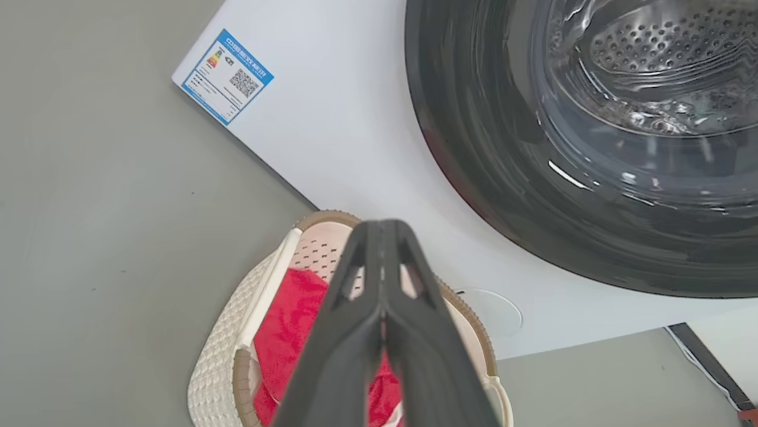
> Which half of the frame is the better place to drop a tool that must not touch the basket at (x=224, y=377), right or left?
right
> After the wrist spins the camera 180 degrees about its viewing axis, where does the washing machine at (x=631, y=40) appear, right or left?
left
